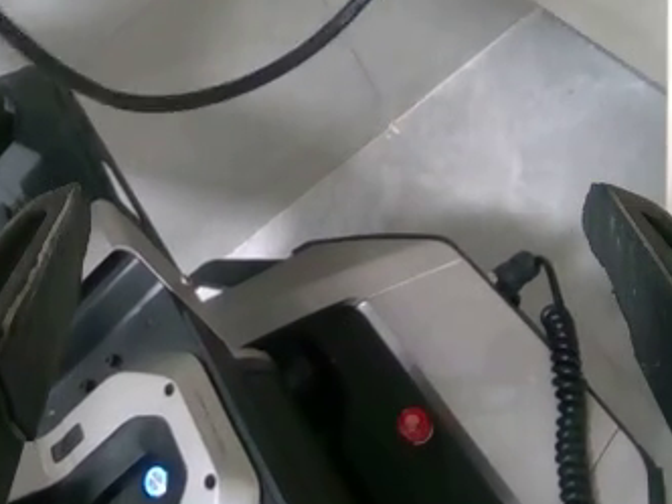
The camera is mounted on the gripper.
<question>Camera-to-spot at 569,181 range? No need to be exact.</question>
<answer>83 cm</answer>
<question>Camera-to-spot at 332,349 range? No need to be exact.</question>
<answer>62 cm</answer>
<question>Camera-to-spot at 102,35 range? No need to be exact.</question>
<answer>67 cm</answer>
<question>Camera-to-spot at 620,114 range? No need to be exact.</question>
<answer>83 cm</answer>
<question>Camera-to-spot at 511,300 range? No need to be exact.</question>
<answer>61 cm</answer>
